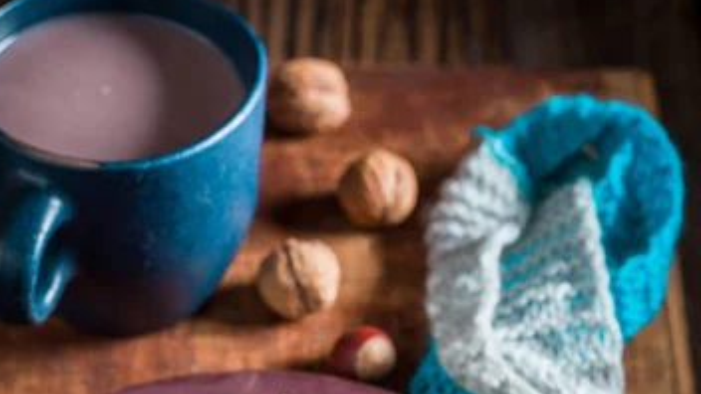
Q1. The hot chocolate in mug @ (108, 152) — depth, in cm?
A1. 75.3cm

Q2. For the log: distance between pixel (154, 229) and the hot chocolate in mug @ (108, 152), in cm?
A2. 3.0cm

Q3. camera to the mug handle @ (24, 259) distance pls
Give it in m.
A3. 0.722m

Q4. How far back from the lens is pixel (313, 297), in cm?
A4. 79.9cm

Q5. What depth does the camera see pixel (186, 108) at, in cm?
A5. 76.8cm

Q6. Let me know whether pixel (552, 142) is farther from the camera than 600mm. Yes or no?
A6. yes

